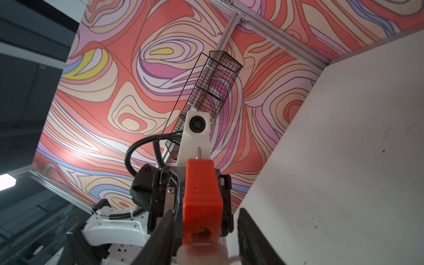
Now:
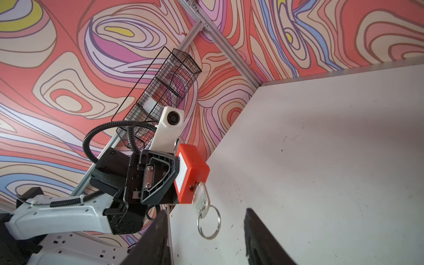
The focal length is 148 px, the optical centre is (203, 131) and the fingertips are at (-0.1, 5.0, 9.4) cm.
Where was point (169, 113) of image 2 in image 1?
[191, 119]
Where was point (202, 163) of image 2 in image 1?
[210, 193]
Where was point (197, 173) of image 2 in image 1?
[197, 212]
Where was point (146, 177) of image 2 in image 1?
[167, 201]
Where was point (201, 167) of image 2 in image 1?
[205, 202]
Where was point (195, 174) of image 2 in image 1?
[193, 214]
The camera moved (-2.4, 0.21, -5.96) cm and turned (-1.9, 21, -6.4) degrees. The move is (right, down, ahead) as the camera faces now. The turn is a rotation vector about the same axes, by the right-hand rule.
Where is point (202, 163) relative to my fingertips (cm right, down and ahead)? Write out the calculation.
Same point in image 1: (210, 193)
Lens distortion: small
With the camera's turn undone = (210, 193) rotated by (1.9, -21, 6.4) degrees = (147, 188)
Shift in x = 147 - 202 = -55 px
Pixels from centre = 147 - 203 = -56 px
Depth = (focal length · move right - pixels from centre · move ahead) / shift = (148 · (-2.4) - (-56) · (-5.96)) / (-55) = (-355.2 - 333.76) / (-55) = -688.96 / (-55) = 12.5 cm
Right of the camera ≈ -0.1 cm
Down from the camera ≈ 2.5 cm
Offset = (right, down, depth) - fingertips = (-0.1, 2.5, 12.5) - (-0.1, 5.0, 9.4) = (0.0, -2.5, 3.1) cm
Between the fingers? no
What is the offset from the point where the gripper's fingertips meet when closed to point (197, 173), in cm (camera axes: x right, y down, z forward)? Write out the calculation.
Same point in image 1: (197, 212)
Lens distortion: small
With the camera's turn undone = (197, 212) rotated by (1.9, -21, 6.4) degrees = (130, 209)
Shift in x = 130 - 197 = -67 px
Pixels from centre = 130 - 203 = -73 px
Depth = (focal length · move right - pixels from centre · move ahead) / shift = (148 · (-2.4) - (-73) · (-5.96)) / (-67) = (-355.2 - 435.08) / (-67) = -790.28 / (-67) = 11.8 cm
Right of the camera ≈ -0.5 cm
Down from the camera ≈ 3.1 cm
Offset = (right, down, depth) - fingertips = (-0.5, 3.1, 11.8) - (-0.1, 5.0, 9.4) = (-0.4, -1.9, 2.4) cm
Between the fingers? no
